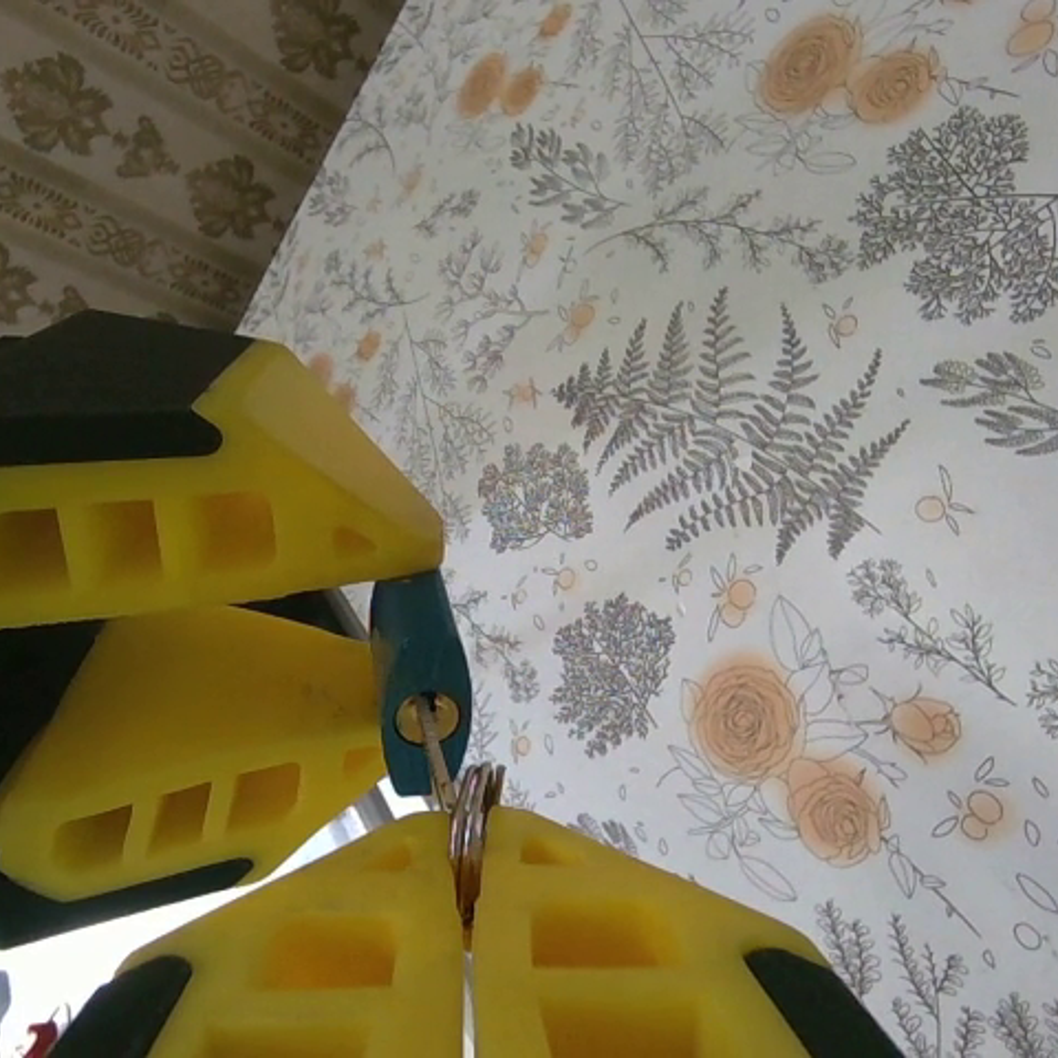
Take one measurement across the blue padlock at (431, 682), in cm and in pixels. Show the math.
True span ≈ 1.1 cm
Opposite edges: (380, 688), (468, 678)
Span in pixels = √((468 - 380)² + (688 - 678)²) = 89 px
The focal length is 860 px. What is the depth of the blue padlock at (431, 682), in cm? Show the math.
Distance from the camera = focal length · true span / span in pixels = 860 · 1.1 / 89 = 10.6 cm
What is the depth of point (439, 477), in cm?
44.1
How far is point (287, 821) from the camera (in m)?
0.125
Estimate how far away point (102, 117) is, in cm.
61.5
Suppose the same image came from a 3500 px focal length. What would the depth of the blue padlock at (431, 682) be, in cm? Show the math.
Distance from the camera = focal length · true span / span in pixels = 3500 · 1.1 / 89 = 43.3 cm
